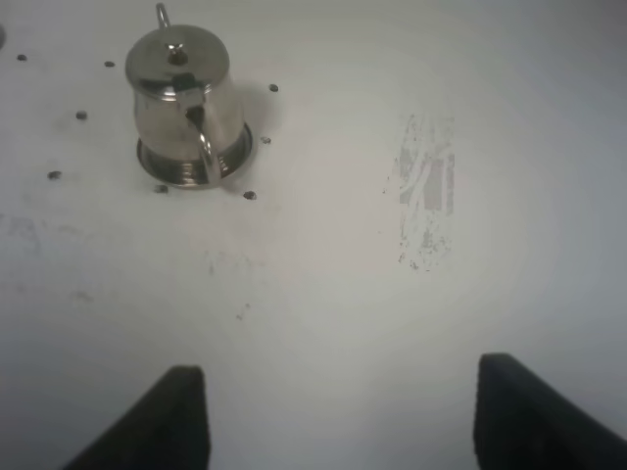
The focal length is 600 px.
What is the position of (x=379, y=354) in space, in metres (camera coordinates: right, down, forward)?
(0.042, 0.078, 0.391)

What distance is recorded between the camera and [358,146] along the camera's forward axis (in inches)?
19.79

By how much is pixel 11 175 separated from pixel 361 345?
306mm

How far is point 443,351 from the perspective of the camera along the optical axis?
15.51 inches

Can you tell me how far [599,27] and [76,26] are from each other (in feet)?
1.695

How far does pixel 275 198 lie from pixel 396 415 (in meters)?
0.191

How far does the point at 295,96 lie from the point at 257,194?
11.8 centimetres

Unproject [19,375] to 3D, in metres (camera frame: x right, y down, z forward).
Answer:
(-0.186, 0.087, 0.379)

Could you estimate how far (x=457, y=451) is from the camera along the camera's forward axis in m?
0.357

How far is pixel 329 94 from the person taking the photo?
1.772ft

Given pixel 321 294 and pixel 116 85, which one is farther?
pixel 116 85

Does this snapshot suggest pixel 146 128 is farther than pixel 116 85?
No

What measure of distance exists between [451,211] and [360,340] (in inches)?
5.25

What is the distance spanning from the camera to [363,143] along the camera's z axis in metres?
0.504

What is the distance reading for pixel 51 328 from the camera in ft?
1.309

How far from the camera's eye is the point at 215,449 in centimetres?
35.3

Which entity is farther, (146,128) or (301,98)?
(301,98)

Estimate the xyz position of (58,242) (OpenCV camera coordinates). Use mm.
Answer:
(-188, 4, 439)

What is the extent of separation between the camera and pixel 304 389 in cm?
37.7

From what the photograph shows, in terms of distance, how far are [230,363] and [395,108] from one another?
274 mm

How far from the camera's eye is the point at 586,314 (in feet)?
1.352
